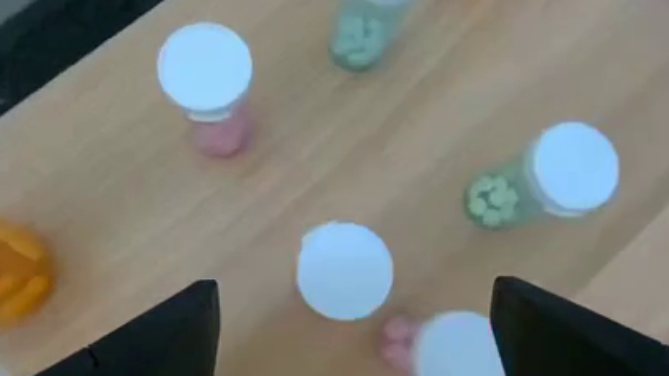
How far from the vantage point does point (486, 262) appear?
0.212 metres

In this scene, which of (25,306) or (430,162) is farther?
(430,162)

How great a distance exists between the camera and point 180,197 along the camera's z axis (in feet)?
0.658

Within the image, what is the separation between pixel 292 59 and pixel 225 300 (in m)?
0.098

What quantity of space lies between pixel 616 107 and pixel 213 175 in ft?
0.554

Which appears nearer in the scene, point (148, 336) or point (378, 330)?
point (148, 336)

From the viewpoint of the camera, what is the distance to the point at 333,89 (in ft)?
0.711

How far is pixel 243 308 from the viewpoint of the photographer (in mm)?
196

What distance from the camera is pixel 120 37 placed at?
0.682ft

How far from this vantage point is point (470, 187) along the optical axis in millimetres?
214

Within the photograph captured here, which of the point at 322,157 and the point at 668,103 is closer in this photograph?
the point at 322,157

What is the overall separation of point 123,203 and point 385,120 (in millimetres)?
106

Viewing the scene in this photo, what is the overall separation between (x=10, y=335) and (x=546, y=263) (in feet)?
0.664

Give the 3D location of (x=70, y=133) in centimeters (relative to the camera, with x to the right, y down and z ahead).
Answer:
(-10.0, -2.0, 19.9)

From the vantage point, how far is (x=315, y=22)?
22.1 cm

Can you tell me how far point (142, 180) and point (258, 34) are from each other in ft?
0.243

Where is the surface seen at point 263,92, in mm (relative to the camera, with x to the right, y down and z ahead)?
(-28, -37, 213)

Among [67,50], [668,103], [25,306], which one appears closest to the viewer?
[25,306]

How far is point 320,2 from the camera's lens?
0.223 metres

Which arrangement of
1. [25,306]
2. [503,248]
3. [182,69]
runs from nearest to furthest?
1. [182,69]
2. [25,306]
3. [503,248]

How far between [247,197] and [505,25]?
13.0 centimetres

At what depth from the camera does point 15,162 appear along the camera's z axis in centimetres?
19.4

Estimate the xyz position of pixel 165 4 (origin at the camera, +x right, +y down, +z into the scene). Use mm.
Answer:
(-67, -73, 213)
